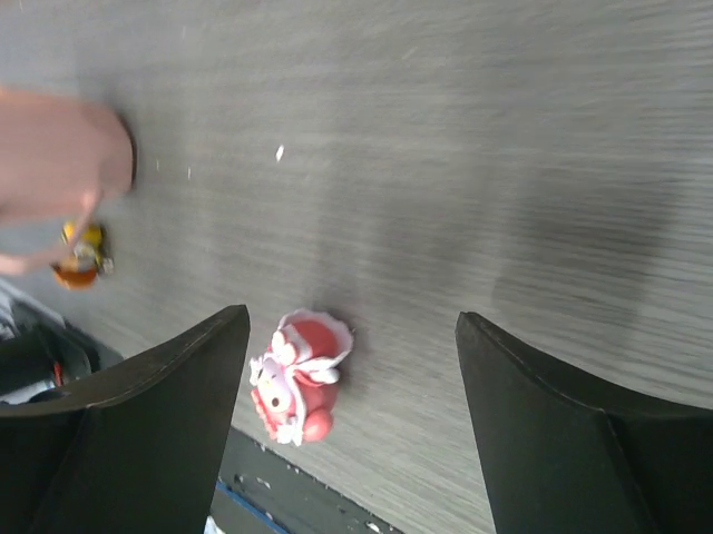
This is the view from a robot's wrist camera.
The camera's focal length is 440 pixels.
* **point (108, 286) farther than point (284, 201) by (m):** 0.144
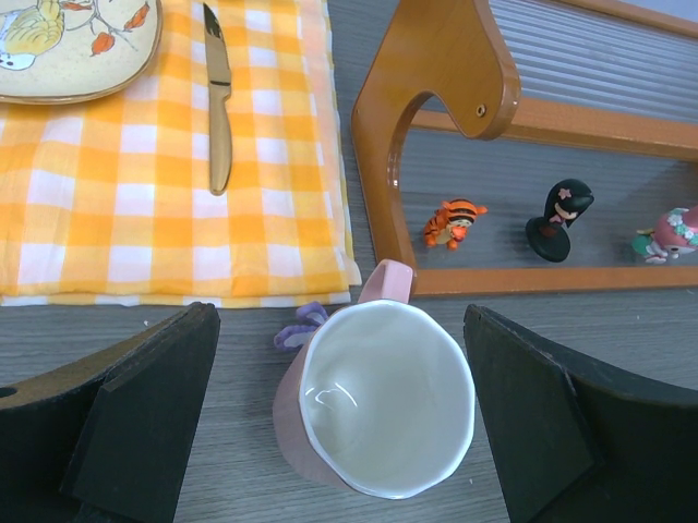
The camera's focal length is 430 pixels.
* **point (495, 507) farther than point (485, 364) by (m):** 0.158
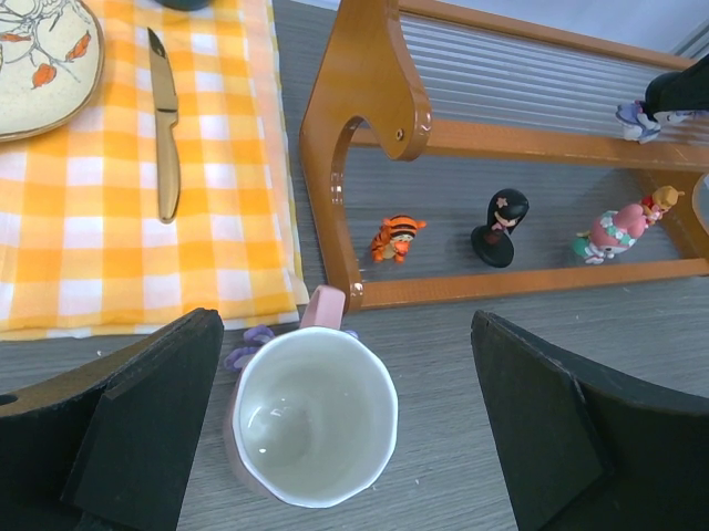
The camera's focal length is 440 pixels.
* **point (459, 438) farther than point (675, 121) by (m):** 0.050
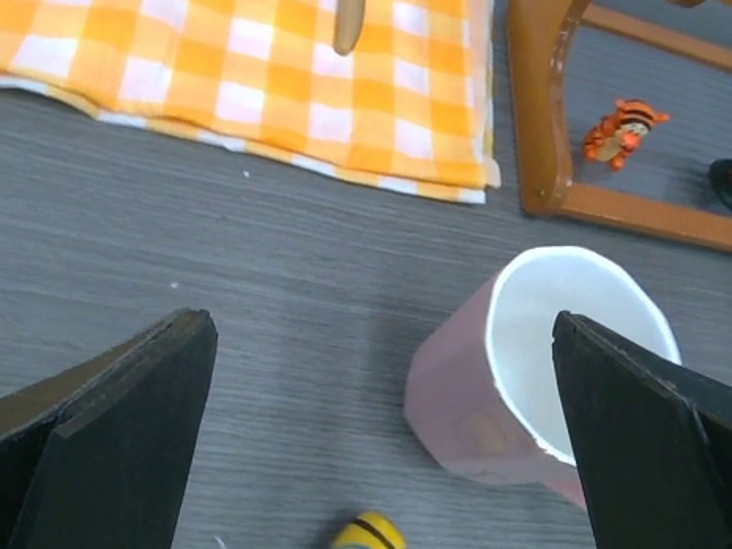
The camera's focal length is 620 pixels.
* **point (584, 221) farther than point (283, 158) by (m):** 0.053
